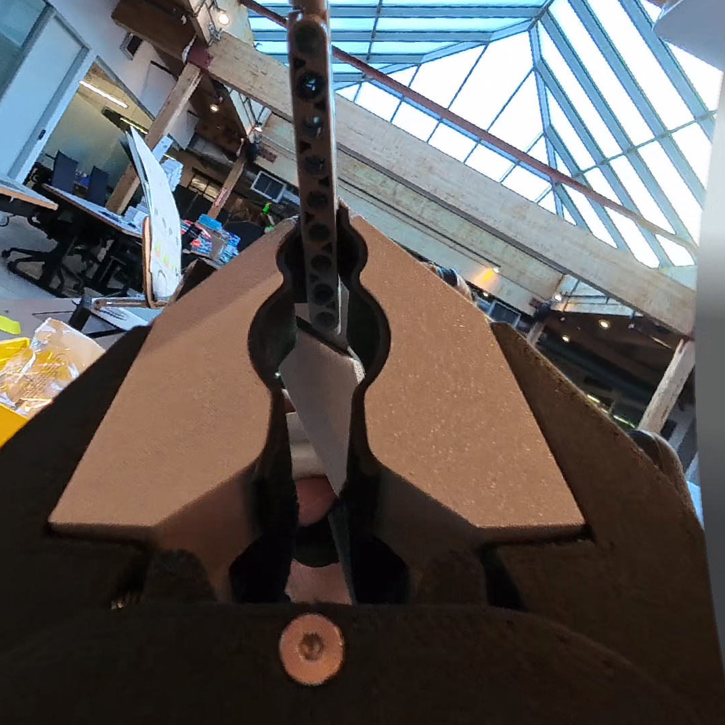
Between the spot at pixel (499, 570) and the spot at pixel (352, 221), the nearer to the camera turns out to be the spot at pixel (499, 570).
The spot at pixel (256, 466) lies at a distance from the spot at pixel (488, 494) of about 0.029 m.
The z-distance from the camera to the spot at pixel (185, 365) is 0.087 m.
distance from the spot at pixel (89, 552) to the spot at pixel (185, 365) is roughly 0.030 m
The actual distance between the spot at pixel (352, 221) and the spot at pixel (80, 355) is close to 0.659 m.
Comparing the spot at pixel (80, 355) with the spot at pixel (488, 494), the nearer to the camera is the spot at pixel (488, 494).
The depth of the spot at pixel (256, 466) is 0.074 m.
